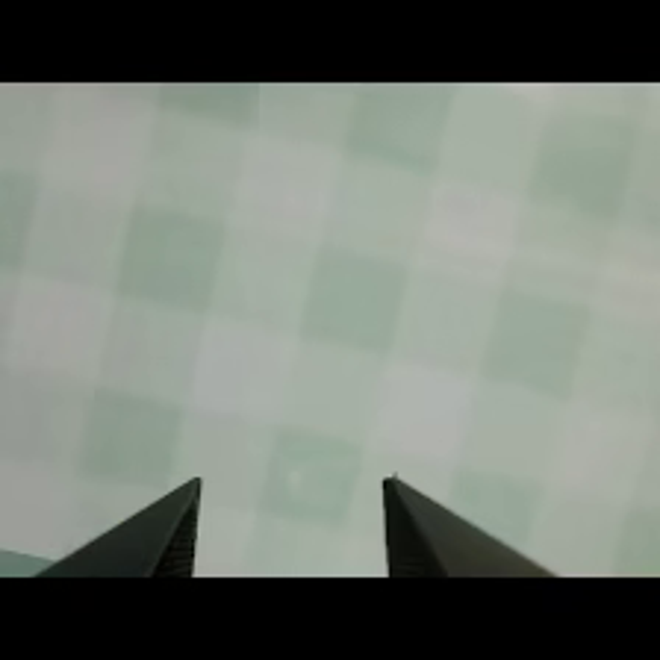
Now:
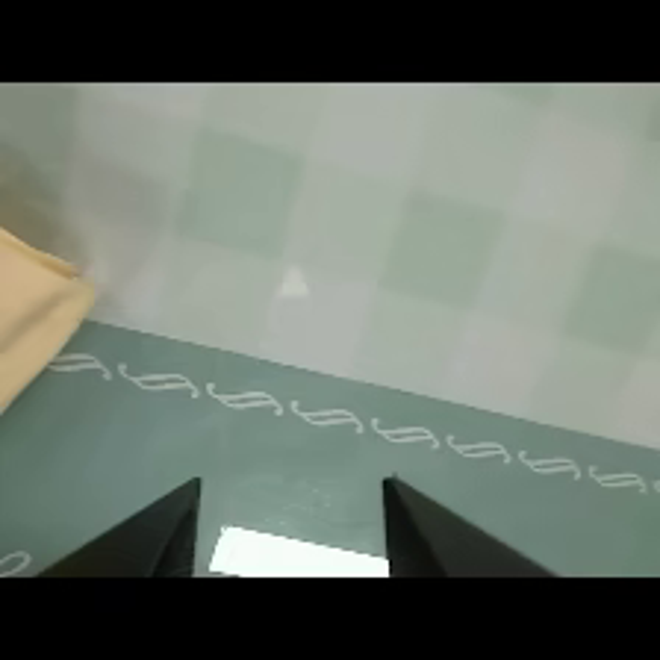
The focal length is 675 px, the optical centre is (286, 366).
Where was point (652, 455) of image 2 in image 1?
out of view
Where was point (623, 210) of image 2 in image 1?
out of view
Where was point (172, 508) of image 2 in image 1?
on the gripper
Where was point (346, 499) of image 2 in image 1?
out of view
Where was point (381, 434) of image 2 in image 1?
out of view
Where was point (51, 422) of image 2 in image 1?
out of view
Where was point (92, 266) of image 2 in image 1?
hidden
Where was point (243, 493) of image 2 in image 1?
out of view
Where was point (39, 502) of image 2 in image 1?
out of view
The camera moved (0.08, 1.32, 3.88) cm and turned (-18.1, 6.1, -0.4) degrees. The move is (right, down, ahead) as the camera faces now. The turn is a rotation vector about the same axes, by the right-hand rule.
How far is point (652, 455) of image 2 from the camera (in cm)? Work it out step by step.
In image 1: out of view, so can't triangulate
Depth by eye ≈ 33.3 cm
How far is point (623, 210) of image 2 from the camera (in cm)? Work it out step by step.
In image 1: out of view, so can't triangulate
Depth by eye ≈ 28.3 cm
